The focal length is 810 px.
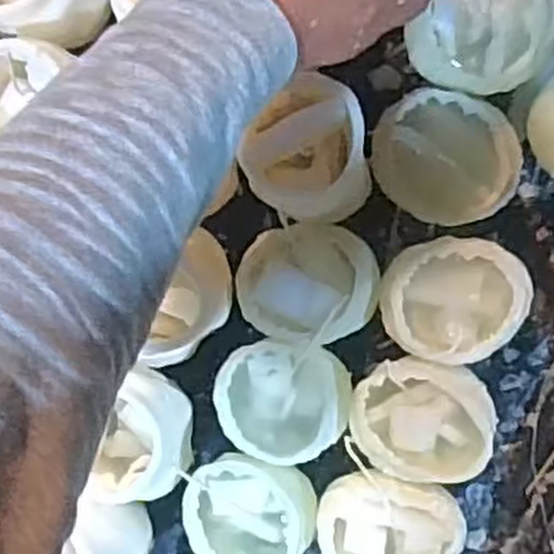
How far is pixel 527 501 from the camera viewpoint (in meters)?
0.49

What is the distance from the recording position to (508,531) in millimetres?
494

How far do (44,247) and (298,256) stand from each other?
0.766 ft

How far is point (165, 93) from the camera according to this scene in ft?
0.90

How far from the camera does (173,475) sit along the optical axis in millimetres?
449

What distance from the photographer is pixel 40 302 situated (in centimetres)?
23.5

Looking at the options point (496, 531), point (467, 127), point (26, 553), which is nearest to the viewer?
point (26, 553)

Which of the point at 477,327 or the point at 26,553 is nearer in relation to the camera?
the point at 26,553

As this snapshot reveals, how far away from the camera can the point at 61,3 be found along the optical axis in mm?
444

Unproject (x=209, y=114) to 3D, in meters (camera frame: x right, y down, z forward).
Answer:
(-0.024, -0.055, 0.282)

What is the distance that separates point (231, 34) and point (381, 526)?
28.2 cm

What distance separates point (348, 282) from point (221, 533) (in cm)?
16.4

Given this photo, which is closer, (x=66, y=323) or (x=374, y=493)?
(x=66, y=323)

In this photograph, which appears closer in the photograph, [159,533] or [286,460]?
[286,460]

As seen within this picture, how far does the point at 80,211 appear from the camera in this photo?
249mm

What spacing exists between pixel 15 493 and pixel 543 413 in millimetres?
358

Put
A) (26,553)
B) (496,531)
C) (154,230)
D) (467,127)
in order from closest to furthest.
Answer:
(26,553)
(154,230)
(467,127)
(496,531)

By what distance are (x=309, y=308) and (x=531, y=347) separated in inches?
5.86

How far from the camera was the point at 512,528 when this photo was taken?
0.49m

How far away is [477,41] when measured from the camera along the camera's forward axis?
0.45m

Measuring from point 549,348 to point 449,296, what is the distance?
0.10 meters

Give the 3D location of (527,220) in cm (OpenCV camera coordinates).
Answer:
(15.1, -3.3, 50.2)

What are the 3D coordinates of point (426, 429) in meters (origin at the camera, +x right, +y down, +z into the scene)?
(0.083, 0.086, 0.450)
